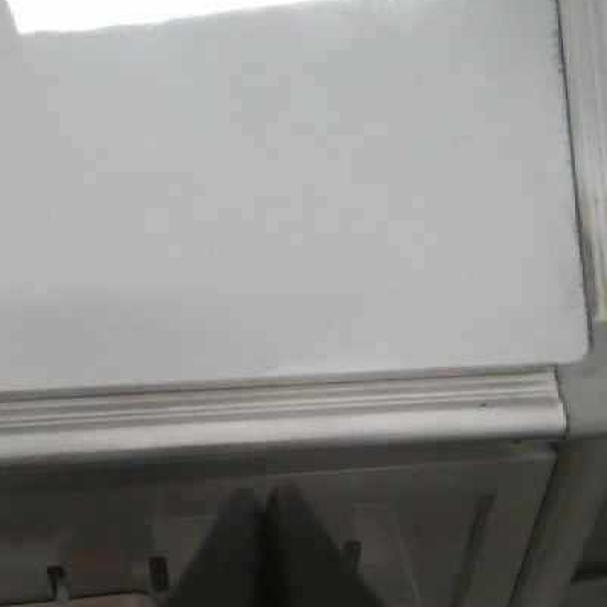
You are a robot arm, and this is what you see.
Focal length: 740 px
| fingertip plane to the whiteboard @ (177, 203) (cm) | 9.9 |
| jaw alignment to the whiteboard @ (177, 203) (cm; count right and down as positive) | -2.4, -3.5 |
